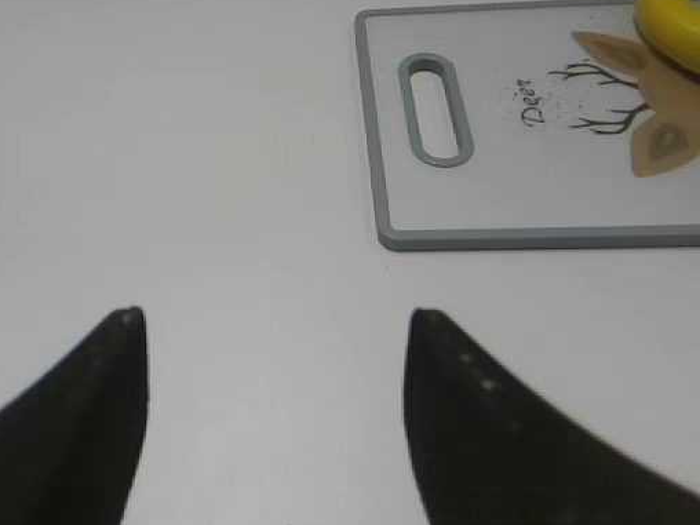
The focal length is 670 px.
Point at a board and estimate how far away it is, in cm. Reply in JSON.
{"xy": [539, 175], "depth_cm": 42.0}
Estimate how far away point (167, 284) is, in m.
0.40
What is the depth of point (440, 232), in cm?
39.7
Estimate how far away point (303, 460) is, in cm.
32.6
